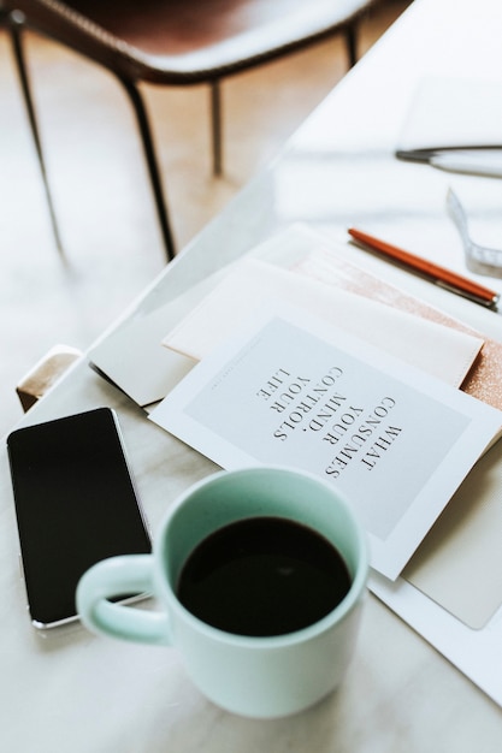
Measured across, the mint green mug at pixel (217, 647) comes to 9.9 centimetres.
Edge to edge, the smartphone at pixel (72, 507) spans 6.4 centimetres.
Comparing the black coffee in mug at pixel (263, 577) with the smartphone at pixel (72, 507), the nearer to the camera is the black coffee in mug.
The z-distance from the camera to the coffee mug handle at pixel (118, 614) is 47.1 centimetres.
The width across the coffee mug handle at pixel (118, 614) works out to 3.3 centimetres.
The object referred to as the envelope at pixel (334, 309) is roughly 16.1 centimetres long.
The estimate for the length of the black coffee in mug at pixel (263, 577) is 7.2 centimetres.
